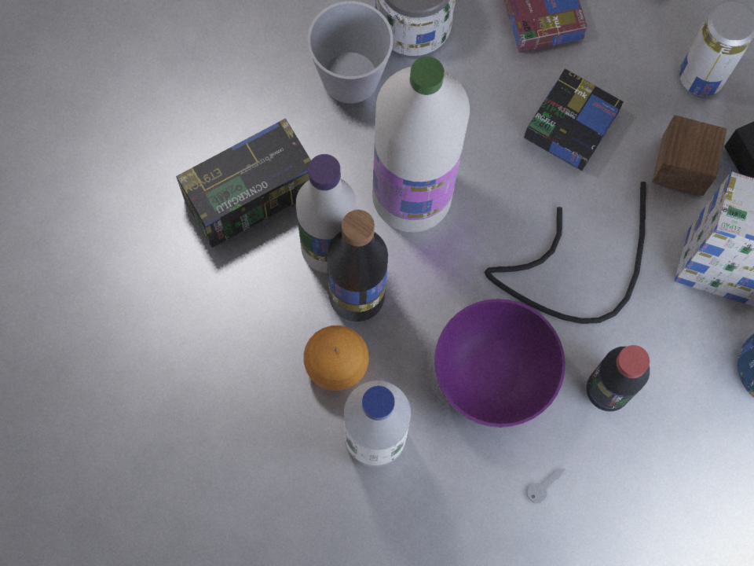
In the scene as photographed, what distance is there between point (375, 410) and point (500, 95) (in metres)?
0.461

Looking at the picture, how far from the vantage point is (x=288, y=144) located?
142.4cm

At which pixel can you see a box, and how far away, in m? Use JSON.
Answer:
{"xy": [246, 182], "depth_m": 1.411}

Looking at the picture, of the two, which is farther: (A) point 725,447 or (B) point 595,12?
(B) point 595,12

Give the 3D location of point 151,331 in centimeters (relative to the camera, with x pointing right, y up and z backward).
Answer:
(-24.0, -5.1, -143.9)

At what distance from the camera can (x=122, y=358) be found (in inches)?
56.29

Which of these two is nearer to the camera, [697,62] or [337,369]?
[337,369]

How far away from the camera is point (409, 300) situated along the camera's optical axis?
1454mm

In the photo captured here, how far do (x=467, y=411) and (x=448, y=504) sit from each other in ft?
0.320

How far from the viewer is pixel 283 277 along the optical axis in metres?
1.459

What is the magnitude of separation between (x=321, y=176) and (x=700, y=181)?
0.455 meters

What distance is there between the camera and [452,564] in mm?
1376

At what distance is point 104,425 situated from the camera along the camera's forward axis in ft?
4.624

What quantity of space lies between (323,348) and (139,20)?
0.458m

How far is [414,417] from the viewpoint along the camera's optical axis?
1418 millimetres

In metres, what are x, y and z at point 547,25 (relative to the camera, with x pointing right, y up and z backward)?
(0.192, 0.289, -1.517)

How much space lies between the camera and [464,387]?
1.422 metres

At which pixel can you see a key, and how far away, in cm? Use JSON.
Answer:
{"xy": [543, 487], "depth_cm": 139.6}
